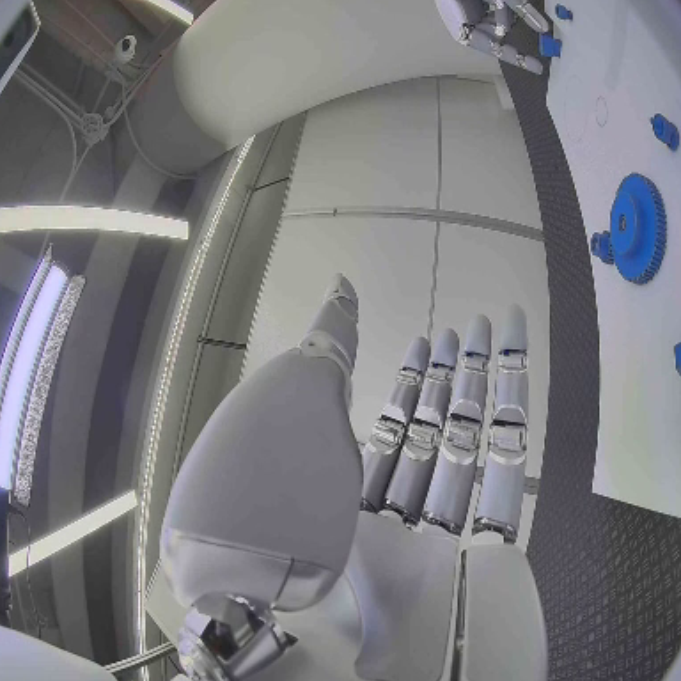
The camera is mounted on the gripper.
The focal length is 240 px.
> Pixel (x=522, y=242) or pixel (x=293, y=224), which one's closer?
It looks like pixel (x=522, y=242) is nearer.
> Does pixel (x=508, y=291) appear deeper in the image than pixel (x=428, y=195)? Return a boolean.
false
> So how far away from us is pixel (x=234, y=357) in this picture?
Around 155.2 cm.
